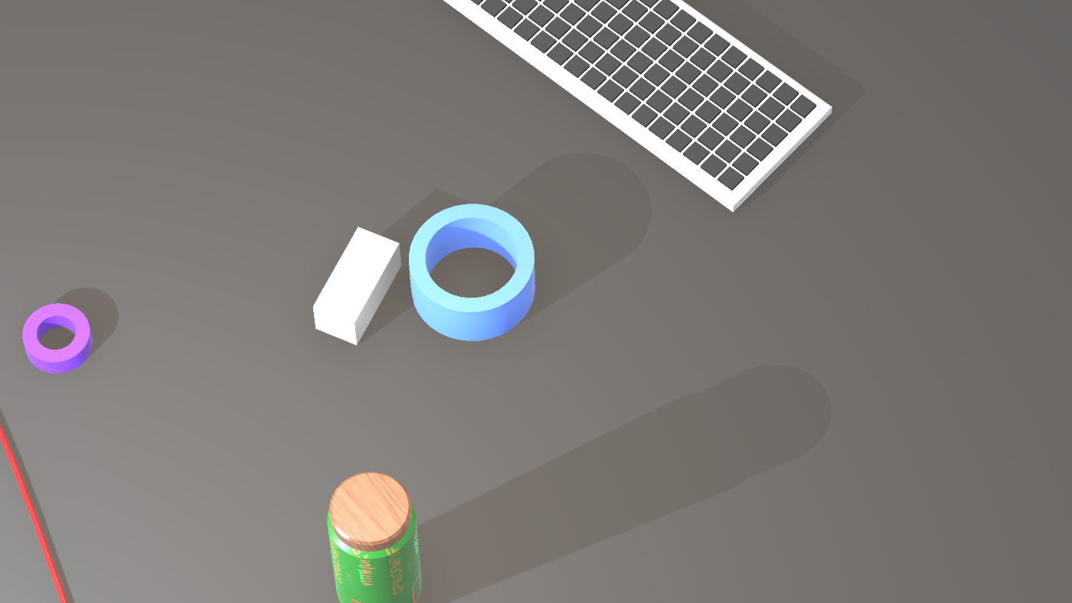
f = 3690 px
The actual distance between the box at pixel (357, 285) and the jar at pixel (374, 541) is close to 1.0ft.
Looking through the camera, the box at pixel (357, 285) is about 9.9ft away.
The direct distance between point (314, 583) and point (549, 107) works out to 1.6ft.
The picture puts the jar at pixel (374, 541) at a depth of 9.1ft.
